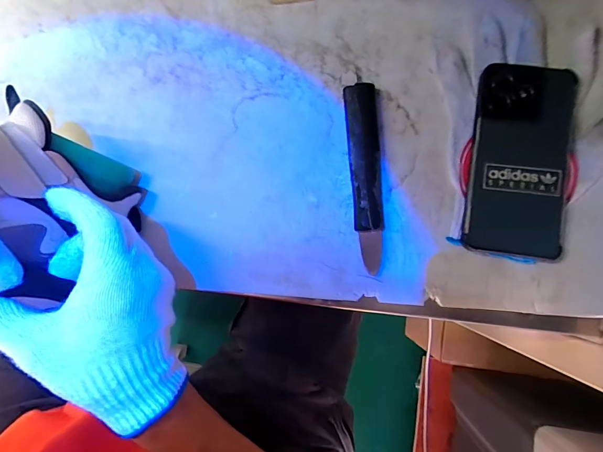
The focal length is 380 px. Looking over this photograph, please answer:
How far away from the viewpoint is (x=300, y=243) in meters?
0.341

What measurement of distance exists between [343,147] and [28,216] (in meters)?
0.253

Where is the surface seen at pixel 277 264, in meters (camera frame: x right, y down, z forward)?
(-0.021, 0.035, 0.340)

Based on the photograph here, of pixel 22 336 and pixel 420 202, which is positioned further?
pixel 420 202

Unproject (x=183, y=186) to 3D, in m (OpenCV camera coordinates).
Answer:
(-0.108, -0.036, 0.347)

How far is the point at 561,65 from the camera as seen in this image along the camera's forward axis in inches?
13.01

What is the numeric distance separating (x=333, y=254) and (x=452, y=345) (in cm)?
56.6

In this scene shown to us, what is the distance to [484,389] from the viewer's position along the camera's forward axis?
76.7 centimetres

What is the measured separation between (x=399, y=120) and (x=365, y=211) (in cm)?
9.2

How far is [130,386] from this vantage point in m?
0.254

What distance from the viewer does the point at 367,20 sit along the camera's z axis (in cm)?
34.6

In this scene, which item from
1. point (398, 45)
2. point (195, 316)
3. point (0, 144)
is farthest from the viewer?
point (195, 316)

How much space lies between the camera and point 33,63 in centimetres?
35.3

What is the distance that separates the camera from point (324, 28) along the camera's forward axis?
13.82 inches

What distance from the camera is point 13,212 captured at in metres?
0.262

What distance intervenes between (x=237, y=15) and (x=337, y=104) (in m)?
0.125

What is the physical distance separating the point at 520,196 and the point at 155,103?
0.333 metres

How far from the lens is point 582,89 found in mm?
325

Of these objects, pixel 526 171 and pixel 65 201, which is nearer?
pixel 65 201

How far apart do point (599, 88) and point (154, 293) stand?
15.68 inches

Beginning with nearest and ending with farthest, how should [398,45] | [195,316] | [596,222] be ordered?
[596,222] → [398,45] → [195,316]

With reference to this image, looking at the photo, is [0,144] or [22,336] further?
[0,144]

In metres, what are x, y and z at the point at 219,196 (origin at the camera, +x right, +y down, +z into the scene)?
(-0.075, -0.027, 0.347)
